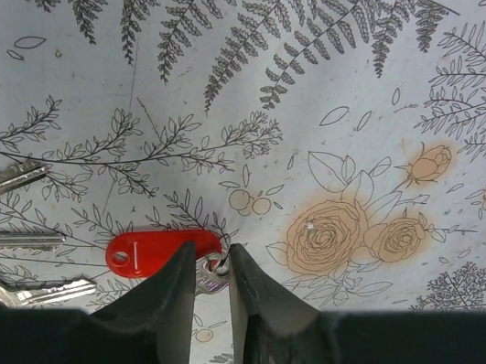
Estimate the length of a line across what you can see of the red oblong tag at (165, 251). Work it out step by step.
True size ~ 4.9 cm
Endpoints: (105, 256), (222, 248)
Size in the image = sqrt((222 - 105)**2 + (256 - 248)**2) = 117 px
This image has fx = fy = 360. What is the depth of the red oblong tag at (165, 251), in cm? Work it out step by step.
Distance from the camera = focal length * true size / size in the image = 360 * 4.9 / 117 = 15.1 cm
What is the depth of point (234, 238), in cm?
15.7
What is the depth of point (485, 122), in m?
0.153
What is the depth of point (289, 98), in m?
0.132
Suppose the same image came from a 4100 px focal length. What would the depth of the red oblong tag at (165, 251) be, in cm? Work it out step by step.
Distance from the camera = focal length * true size / size in the image = 4100 * 4.9 / 117 = 171.7 cm
